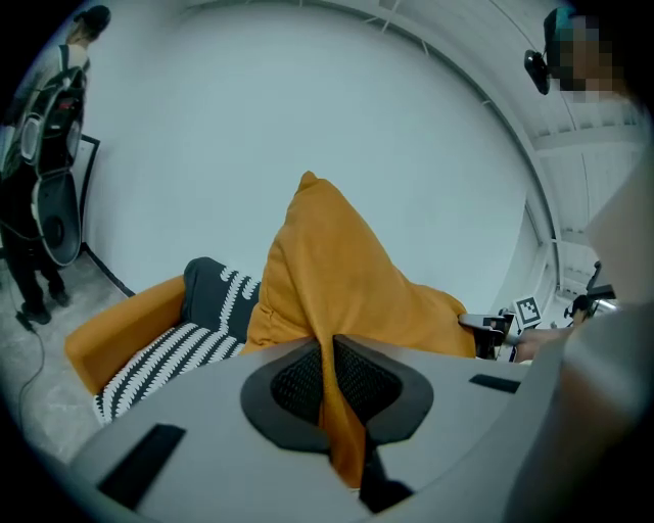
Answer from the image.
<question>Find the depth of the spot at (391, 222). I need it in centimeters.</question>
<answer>I'd estimate 73.8 centimeters.</answer>
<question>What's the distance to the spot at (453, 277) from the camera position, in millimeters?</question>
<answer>Looks like 874 millimeters.</answer>
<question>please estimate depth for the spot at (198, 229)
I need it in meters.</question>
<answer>Somewhere near 0.606 meters.</answer>
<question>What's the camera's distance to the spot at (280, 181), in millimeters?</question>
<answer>630 millimeters, roughly.</answer>
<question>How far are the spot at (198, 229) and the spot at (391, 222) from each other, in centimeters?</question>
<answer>roughly 95.1 centimeters</answer>
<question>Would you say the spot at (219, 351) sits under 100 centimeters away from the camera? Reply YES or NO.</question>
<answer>YES.</answer>
